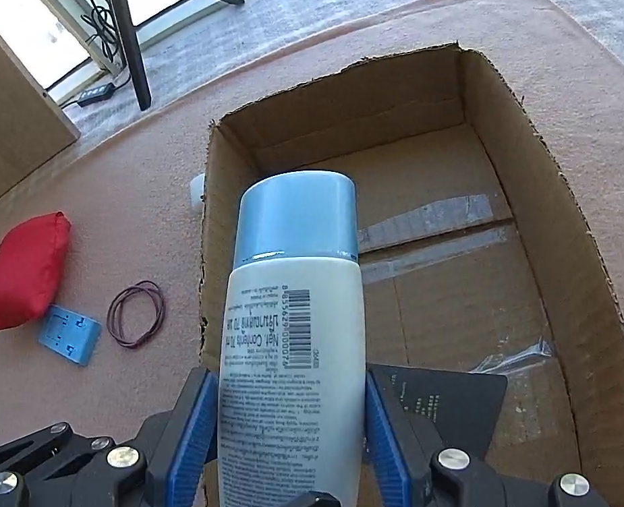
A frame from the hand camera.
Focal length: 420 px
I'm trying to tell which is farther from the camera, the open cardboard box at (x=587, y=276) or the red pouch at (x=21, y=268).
The red pouch is further.

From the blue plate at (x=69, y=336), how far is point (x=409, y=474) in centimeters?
Roughly 30.2 cm.

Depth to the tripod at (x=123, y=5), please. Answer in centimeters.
I'd say 34.3 cm.

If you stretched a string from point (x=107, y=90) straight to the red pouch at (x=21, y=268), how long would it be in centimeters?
Roughly 27.5 cm in a straight line.

